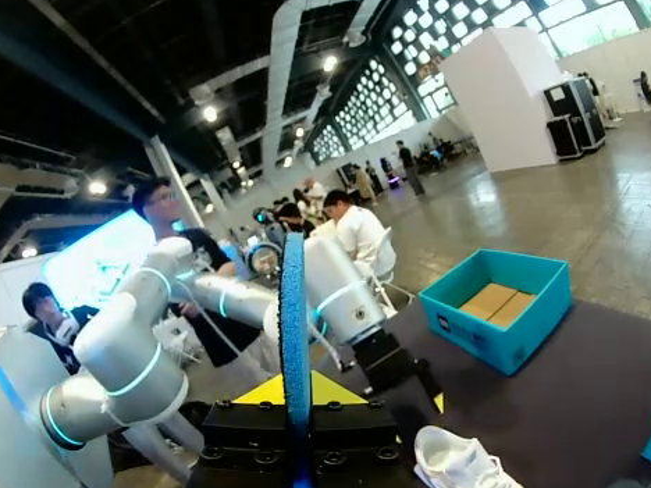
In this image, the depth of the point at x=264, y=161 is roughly 6.99 metres.
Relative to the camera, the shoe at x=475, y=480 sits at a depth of 0.33 metres.
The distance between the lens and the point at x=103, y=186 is 5.05 metres.
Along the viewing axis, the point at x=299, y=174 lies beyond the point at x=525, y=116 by 2.86 metres.
